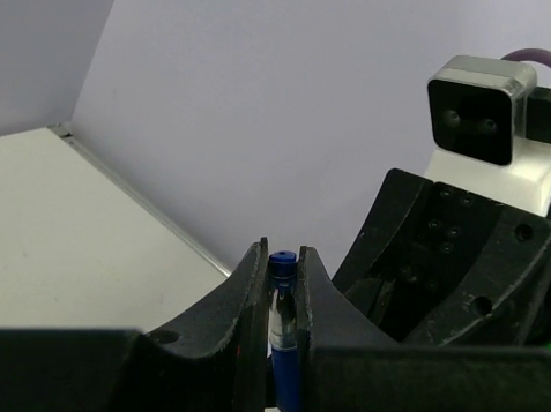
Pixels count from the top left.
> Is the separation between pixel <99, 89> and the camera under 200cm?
Yes.
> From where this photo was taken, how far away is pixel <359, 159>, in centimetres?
Looks like 66.9cm.
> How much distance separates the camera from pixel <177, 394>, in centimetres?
Around 4.1cm.
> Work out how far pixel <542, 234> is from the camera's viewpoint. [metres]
Roughly 0.165m.
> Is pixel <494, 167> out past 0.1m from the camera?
Yes.
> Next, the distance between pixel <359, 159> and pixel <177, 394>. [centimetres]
About 64.8cm, straight-line.
